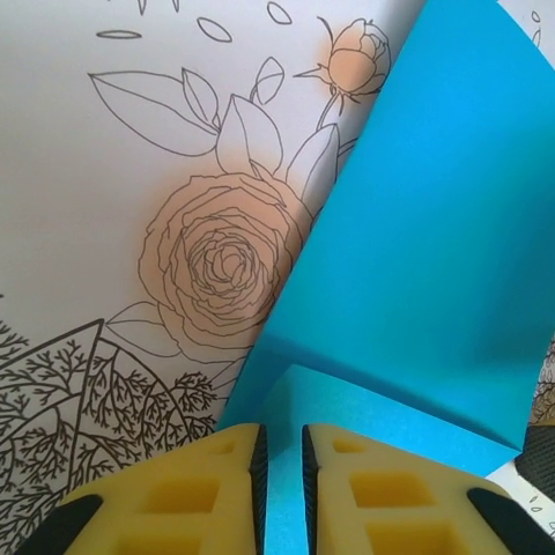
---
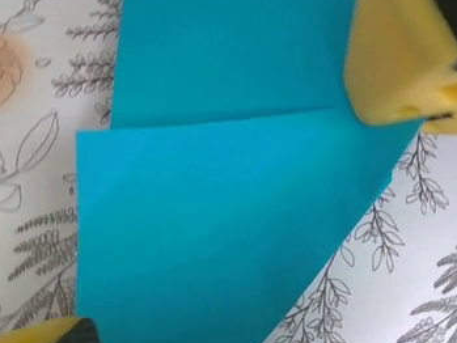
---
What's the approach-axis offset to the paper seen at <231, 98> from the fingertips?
Approximately 77 mm.
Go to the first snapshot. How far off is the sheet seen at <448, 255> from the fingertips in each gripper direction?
44 mm to the right, 24 mm up and 43 mm forward in the hand's frame.
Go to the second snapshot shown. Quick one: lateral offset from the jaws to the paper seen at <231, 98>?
It comes to 16 mm to the left.
